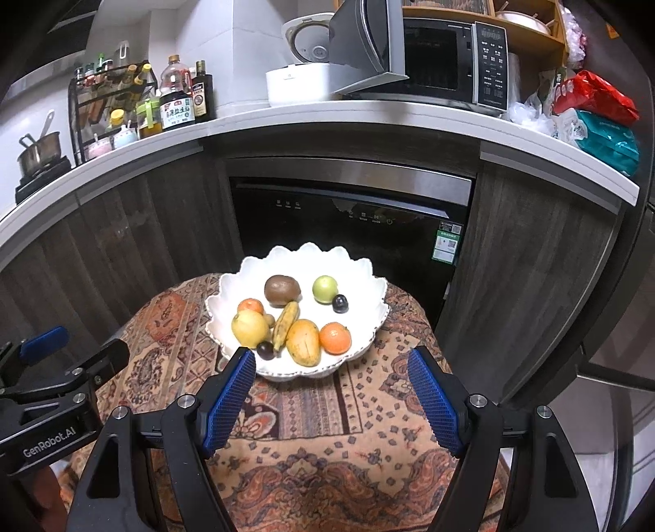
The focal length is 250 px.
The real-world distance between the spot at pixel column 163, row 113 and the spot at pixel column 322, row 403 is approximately 78.3 cm.
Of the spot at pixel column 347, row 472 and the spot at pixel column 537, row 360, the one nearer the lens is the spot at pixel column 347, row 472.
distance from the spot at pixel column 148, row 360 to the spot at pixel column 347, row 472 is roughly 37.1 cm
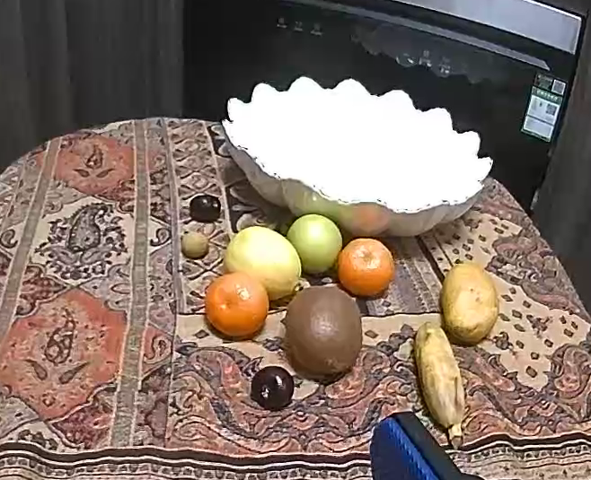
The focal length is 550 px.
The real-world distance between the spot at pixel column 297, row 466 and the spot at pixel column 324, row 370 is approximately 7.4 cm.
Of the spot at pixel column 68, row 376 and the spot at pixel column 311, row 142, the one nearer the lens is the spot at pixel column 68, row 376.
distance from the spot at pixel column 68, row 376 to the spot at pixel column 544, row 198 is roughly 67.2 cm
